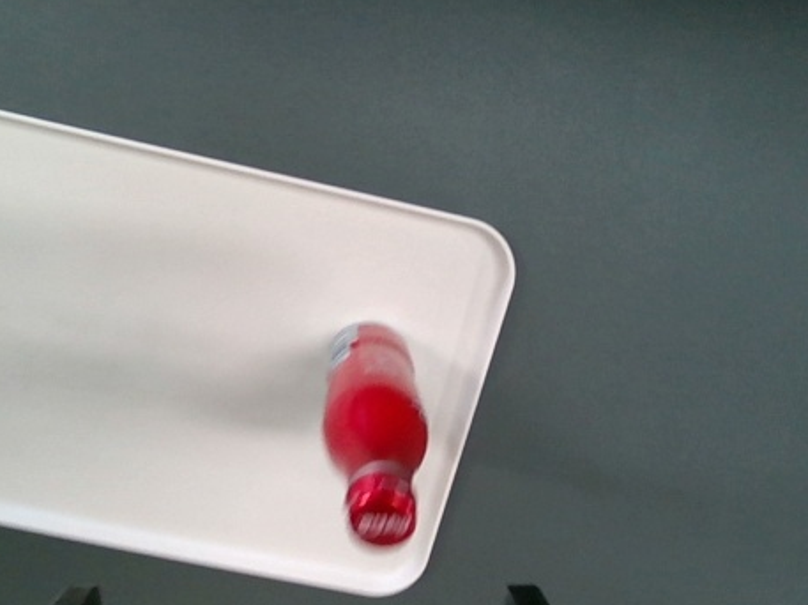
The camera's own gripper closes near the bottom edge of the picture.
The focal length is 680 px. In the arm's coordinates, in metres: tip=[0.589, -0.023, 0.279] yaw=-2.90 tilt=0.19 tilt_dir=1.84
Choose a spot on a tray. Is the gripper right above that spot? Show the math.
Tray: pixel (83, 344)
Spot straight below the gripper: (321, 308)
Offset right in the image ≈ -0.150 m
Offset up in the image ≈ -0.020 m
Image right, in the arm's axes = (cos(yaw), sin(yaw)) = (cos(-2.90), sin(-2.90)) = (-0.971, -0.239)
Image up, in the arm's axes = (-sin(yaw), cos(yaw)) = (0.239, -0.971)
Move = offset right · image right + offset up · image up = -0.150 · (-0.971, -0.239) + (-0.020) · (0.239, -0.971) = (0.141, 0.055) m
New position = tip + move = (0.589, -0.023) + (0.141, 0.055) = (0.730, 0.032) m
Distance to move = √(0.141² + 0.055²) = 0.151 m
Lined up (within 0.02 m)? 0.151 ≥ 0.02, so no
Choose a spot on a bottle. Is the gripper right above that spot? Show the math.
Bottle: pixel (373, 425)
Spot straight below the gripper: (321, 308)
Offset right in the image ≈ 0.025 m
Offset up in the image ≈ -0.020 m
Image right, in the arm's axes = (cos(yaw), sin(yaw)) = (cos(-2.90), sin(-2.90)) = (-0.971, -0.239)
Image up, in the arm's axes = (-sin(yaw), cos(yaw)) = (0.239, -0.971)
Move = offset right · image right + offset up · image up = 0.025 · (-0.971, -0.239) + (-0.020) · (0.239, -0.971) = (-0.029, 0.013) m
New position = tip + move = (0.589, -0.023) + (-0.029, 0.013) = (0.560, -0.010) m
Distance to move = √((-0.029)² + 0.013²) = 0.032 m
Lined up (within 0.02 m)? 0.032 ≥ 0.02, so no
